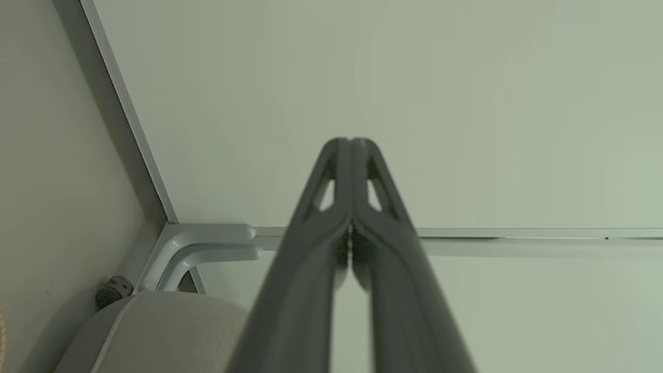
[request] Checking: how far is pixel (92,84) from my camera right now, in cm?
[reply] I'd say 85.6cm.
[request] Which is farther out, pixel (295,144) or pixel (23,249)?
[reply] Pixel (295,144) is farther.
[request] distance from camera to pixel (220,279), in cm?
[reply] Close to 103.6cm.
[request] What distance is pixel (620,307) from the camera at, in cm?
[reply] It's about 98.6cm away.
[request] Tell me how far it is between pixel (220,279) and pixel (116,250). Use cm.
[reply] Straight line: 23.0cm.
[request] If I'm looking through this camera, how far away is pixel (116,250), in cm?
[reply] Depth: 92.6cm.
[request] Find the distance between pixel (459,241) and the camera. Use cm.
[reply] Roughly 93.3cm from the viewpoint.
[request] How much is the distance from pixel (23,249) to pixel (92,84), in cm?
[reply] They're about 33.6cm apart.
